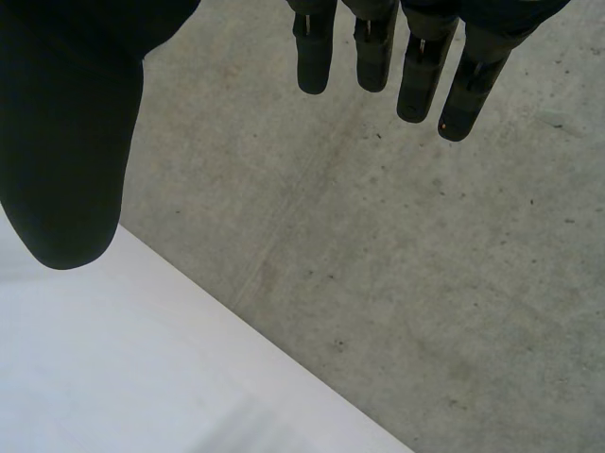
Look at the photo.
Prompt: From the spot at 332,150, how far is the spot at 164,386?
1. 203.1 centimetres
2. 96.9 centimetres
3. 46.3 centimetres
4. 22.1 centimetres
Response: 3

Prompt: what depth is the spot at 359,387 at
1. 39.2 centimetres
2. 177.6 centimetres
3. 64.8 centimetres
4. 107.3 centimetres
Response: 3

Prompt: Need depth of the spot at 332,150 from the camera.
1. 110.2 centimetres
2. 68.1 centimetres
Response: 2

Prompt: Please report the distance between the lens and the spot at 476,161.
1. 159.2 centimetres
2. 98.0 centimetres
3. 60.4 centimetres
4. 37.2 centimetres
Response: 3

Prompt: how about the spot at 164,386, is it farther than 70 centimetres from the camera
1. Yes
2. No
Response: 2

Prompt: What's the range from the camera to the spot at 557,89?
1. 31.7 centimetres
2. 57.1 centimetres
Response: 2

